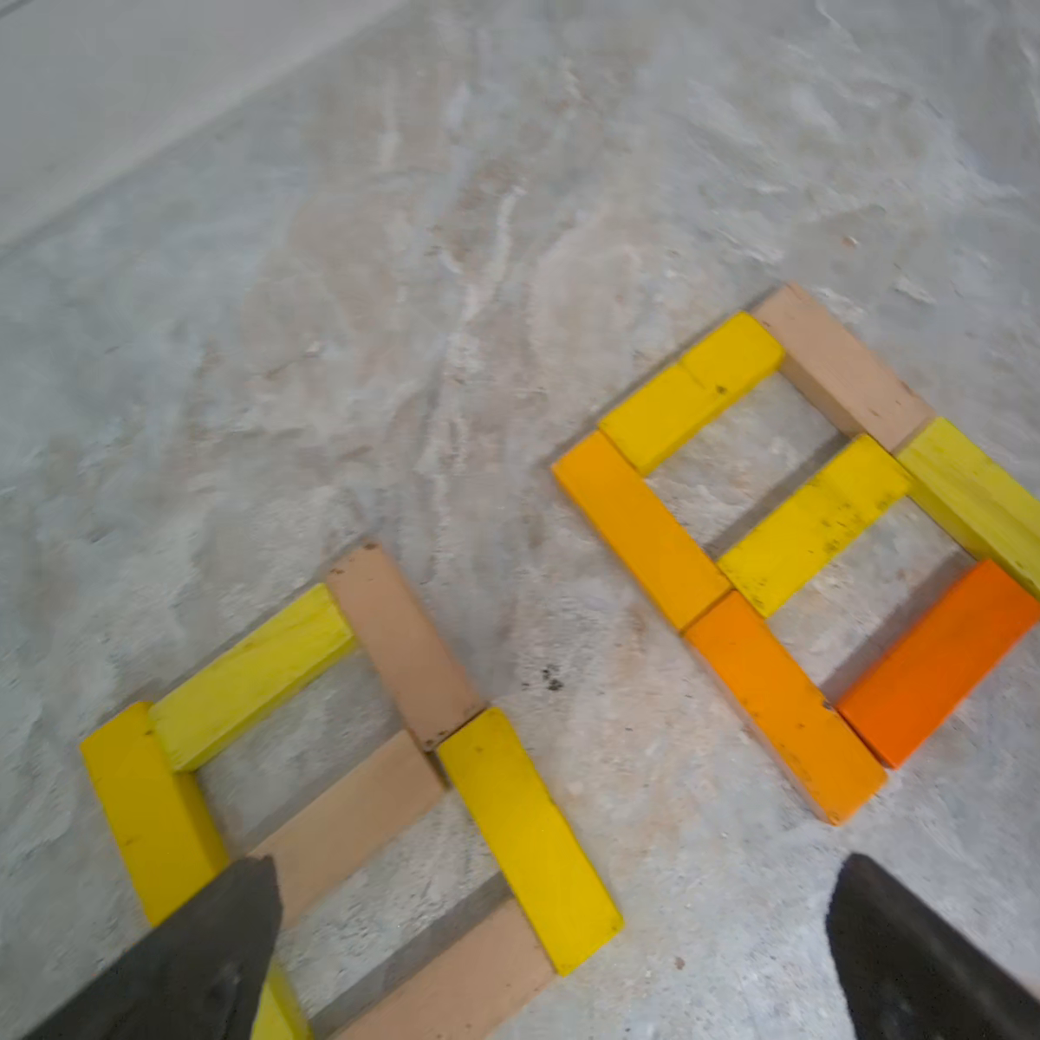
In the real world, how long is the orange bar at x=654, y=547 (meters)? No need to be exact. Reply in plain English. -> 0.09 metres, roughly.
Which of the orange bar at x=654, y=547 or the yellow block at x=573, y=915 is the shorter distance from the camera? Reply in plain English. -> The yellow block is in front.
Say the depth of the orange block at x=902, y=698. Answer in meters. No need to be exact. Reply in plain English. -> About 0.22 metres from the camera.
Can you estimate how wide the yellow block at x=573, y=915 actually is (meters)? No need to be exact. Reply in plain English. -> I'd estimate 0.03 metres.
what length is the orange block at x=902, y=698
Answer in meters. No need to be exact. Reply in plain English. -> It measures roughly 0.09 metres.
Please give distance of the orange bar at x=654, y=547 from the yellow block at x=573, y=915. Answer in meters. No need to be exact. Reply in plain English. -> It's about 0.14 metres.
How wide is the orange bar at x=654, y=547, so I know how far to open the claw (meters)? No need to be exact. Reply in plain English. -> I'd say 0.03 metres.
